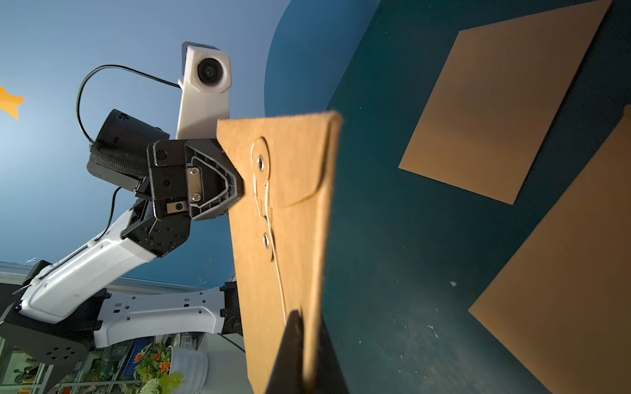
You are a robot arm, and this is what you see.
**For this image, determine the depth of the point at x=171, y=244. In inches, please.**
12.6 in

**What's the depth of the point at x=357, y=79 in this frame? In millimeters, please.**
626 mm

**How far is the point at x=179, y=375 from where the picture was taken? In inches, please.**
27.2 in

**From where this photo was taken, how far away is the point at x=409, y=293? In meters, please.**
0.371 m

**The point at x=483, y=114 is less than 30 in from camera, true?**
yes

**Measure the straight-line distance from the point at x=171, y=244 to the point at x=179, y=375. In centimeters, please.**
57.8 cm

